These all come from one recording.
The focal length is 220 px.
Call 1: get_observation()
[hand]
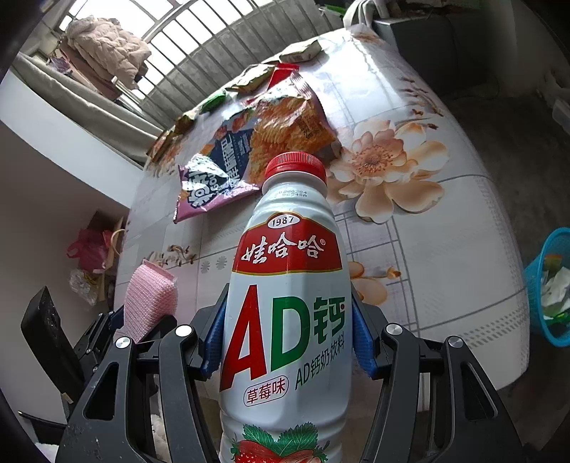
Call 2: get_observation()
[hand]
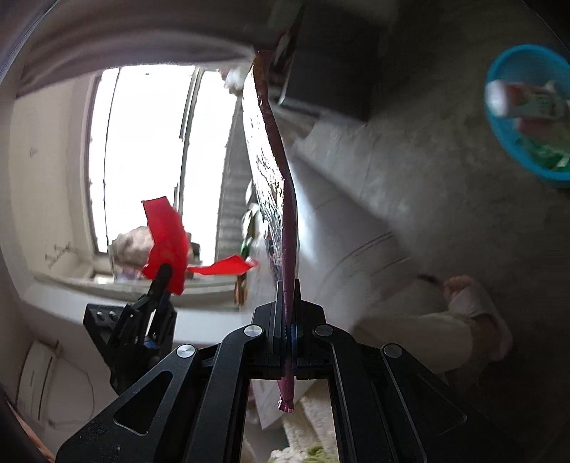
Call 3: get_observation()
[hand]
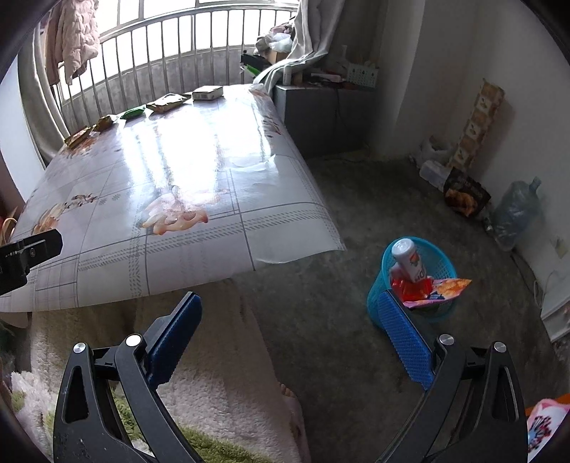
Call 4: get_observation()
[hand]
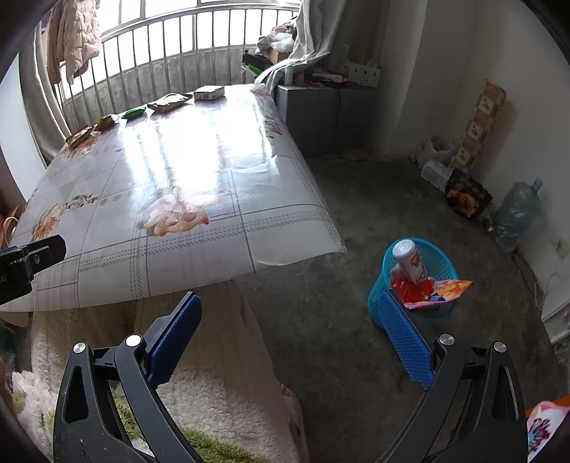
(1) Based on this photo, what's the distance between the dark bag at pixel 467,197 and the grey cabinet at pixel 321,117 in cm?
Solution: Approximately 91.5 cm.
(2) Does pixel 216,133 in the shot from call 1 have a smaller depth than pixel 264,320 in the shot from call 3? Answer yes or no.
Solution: Yes.
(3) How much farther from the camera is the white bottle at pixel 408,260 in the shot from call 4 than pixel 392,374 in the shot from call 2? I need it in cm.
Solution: 44.1 cm.
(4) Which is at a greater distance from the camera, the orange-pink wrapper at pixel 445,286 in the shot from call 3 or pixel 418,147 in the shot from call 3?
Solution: Pixel 418,147 in the shot from call 3.
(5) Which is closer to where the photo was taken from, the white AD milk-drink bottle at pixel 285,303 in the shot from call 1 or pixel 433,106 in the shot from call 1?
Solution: The white AD milk-drink bottle at pixel 285,303 in the shot from call 1.
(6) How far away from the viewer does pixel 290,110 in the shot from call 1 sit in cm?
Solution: Approximately 19.5 cm.
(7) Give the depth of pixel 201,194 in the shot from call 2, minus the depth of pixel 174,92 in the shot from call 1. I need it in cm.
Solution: 67.1 cm.
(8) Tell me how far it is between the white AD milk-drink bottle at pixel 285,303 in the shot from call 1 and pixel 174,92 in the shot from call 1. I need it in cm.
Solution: Approximately 241.2 cm.
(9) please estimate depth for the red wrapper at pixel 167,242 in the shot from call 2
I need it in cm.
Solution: Approximately 22.2 cm.
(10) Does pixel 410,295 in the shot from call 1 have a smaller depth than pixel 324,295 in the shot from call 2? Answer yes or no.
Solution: Yes.
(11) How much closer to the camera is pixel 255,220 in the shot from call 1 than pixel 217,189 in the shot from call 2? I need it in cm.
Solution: 219.4 cm.
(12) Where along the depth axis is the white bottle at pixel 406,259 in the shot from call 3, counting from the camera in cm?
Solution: Approximately 49.8 cm.
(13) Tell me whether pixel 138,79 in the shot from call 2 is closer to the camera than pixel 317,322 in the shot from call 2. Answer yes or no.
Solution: No.
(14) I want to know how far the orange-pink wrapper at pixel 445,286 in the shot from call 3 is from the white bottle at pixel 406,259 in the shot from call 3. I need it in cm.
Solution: Approximately 14.8 cm.
